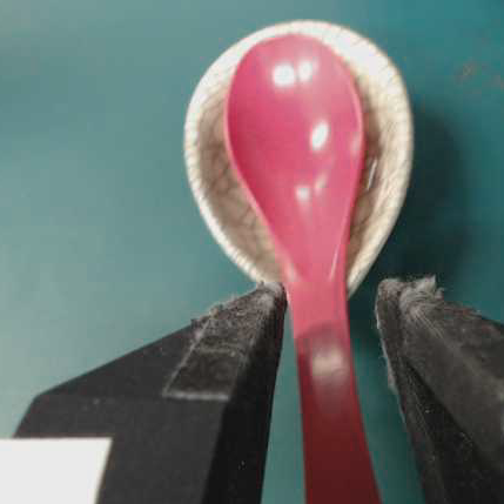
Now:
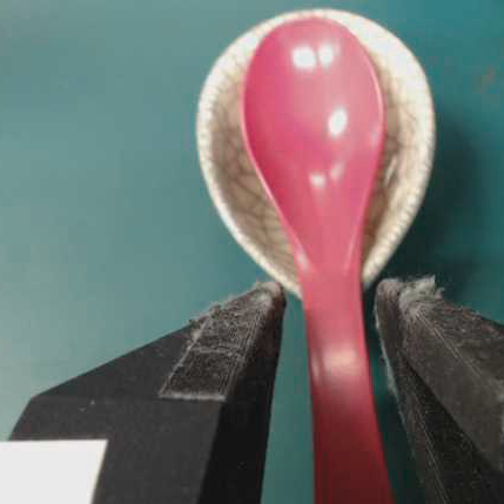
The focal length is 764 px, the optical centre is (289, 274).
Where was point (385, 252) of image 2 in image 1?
[370, 255]
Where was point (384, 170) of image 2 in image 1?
[367, 174]
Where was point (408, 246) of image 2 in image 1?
[396, 244]
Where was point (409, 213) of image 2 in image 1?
[390, 216]
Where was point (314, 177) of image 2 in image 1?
[298, 190]
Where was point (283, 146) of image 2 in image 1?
[267, 159]
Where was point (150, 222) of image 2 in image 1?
[150, 238]
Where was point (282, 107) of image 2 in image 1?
[264, 121]
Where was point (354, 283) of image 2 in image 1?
[339, 289]
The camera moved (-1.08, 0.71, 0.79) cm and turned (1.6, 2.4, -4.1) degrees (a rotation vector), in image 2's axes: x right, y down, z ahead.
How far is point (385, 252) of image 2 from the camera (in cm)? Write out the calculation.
In image 1: (370, 255)
Lens distortion: small
Corrected for the turn = (370, 255) rotated by (-1.6, -2.4, 4.1) degrees = (338, 281)
Disparity in x = 338 − 385 = -47 px
Pixels from centre = 338 − 289 = 49 px
Depth = (focal length × move right − pixels from centre × move ahead) / disparity = (764 × (-1.08) − 49 × 0.79) / (-47) = (-825.12 − 38.71) / (-47) = -863.83 / (-47) = 18.4 cm
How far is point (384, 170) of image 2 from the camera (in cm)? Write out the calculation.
In image 1: (367, 174)
Lens distortion: small
Corrected for the turn = (367, 174) rotated by (-1.6, -2.4, 4.1) degrees = (341, 201)
Disparity in x = 341 − 384 = -43 px
Pixels from centre = 341 − 289 = 52 px
Depth = (focal length × move right − pixels from centre × move ahead) / disparity = (764 × (-1.08) − 52 × 0.79) / (-43) = (-825.12 − 41.08) / (-43) = -866.2 / (-43) = 20.1 cm
